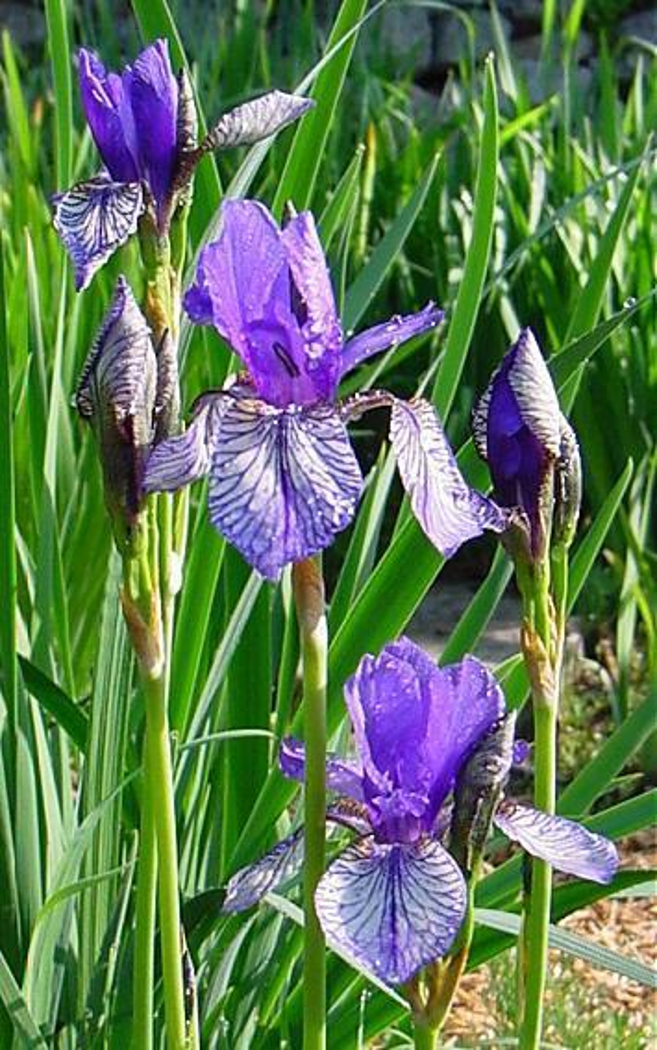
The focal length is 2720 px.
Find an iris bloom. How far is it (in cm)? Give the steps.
Position in the image: (413, 813)
Edge pixels: (358, 962), (472, 658)
Span in the image = sqrt((472 - 358)^2 + (962 - 658)^2) = 325 px
Actual span: about 8.3 cm
Depth = focal length * actual span / span in the image = 2720 * 8.3 / 325 = 69.5 cm
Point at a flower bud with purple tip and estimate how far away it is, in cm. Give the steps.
Position in the image: (121, 404)
Edge pixels: (121, 278), (121, 547)
Span in the image = 547 - 278 = 269 px
Actual span: about 6.7 cm
Depth = focal length * actual span / span in the image = 2720 * 6.7 / 269 = 67.7 cm
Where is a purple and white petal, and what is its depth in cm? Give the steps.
Position in the image: (313, 304)
Edge pixels: (298, 215), (330, 399)
Span in the image = sqrt((330 - 298)^2 + (399 - 215)^2) = 187 px
Actual span: about 4.8 cm
Depth = focal length * actual span / span in the image = 2720 * 4.8 / 187 = 69.8 cm
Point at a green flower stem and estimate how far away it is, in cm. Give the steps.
Position in the image: (315, 787)
Edge pixels: (311, 562), (315, 1047)
Span in the image = sqrt((315 - 311)^2 + (1047 - 562)^2) = 485 px
Actual span: about 12.1 cm
Depth = focal length * actual span / span in the image = 2720 * 12.1 / 485 = 67.9 cm
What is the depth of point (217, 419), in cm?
67.1
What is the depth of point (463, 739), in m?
0.695
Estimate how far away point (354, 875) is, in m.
0.668
